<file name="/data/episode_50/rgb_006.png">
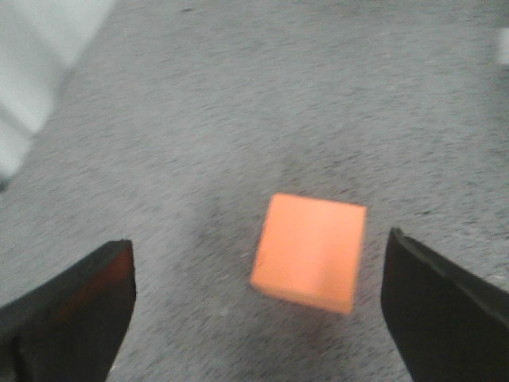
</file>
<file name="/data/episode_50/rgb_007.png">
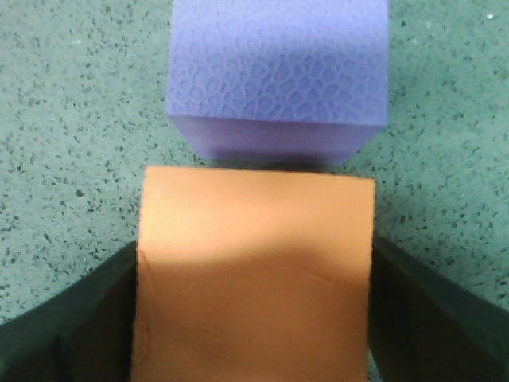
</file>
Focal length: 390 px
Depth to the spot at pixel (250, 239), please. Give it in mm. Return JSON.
{"result_mm": 99}
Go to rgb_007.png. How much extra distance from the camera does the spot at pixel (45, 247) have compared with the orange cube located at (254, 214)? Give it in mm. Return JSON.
{"result_mm": 61}
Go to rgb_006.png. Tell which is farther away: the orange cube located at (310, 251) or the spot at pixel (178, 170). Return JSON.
{"result": "spot at pixel (178, 170)"}
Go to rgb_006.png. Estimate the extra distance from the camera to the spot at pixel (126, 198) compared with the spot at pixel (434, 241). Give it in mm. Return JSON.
{"result_mm": 84}
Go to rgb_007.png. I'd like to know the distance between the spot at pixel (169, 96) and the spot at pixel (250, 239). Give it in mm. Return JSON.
{"result_mm": 45}
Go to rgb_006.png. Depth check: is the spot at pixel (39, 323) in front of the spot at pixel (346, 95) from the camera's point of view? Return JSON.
{"result": true}
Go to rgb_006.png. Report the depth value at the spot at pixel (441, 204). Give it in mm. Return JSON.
{"result_mm": 294}
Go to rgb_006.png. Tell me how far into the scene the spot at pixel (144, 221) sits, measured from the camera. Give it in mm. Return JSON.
{"result_mm": 353}
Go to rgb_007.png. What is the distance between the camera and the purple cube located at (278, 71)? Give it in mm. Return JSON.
{"result_mm": 108}
